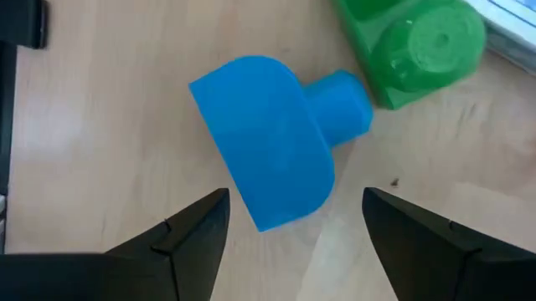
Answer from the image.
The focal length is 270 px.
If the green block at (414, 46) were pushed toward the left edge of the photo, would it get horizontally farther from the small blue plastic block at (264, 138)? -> no
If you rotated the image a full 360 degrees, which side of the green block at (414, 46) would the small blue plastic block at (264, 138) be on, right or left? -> left
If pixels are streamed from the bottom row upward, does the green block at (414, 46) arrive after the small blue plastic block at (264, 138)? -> yes
